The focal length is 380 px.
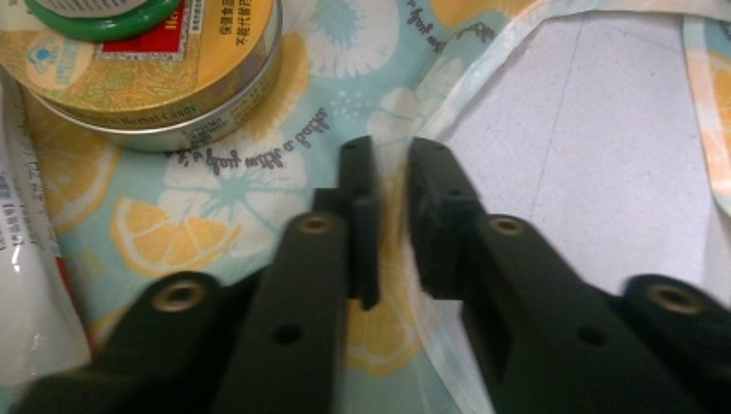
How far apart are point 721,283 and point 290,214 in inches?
5.01

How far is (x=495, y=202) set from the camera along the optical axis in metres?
0.110

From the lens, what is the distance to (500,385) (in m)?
0.062

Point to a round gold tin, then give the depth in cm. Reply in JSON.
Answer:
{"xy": [145, 78], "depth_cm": 9.0}

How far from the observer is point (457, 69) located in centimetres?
11.9

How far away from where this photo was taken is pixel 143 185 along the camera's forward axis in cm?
10.6

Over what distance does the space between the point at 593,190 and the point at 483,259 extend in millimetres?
68

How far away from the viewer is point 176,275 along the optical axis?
2.57 inches

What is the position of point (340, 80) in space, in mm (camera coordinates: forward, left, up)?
(119, 8, 40)

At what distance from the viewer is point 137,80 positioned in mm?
90

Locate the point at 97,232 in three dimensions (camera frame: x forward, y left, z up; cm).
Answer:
(10.1, 7.3, -0.7)

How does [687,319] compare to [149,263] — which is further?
[149,263]

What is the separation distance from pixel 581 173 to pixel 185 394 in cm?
11.8

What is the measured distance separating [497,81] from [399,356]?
3.53 inches

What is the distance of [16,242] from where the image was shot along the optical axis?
0.080m

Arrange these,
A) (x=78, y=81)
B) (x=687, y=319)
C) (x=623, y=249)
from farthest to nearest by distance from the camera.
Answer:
1. (x=623, y=249)
2. (x=78, y=81)
3. (x=687, y=319)

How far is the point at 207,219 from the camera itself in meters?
0.104

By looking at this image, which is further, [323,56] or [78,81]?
[323,56]
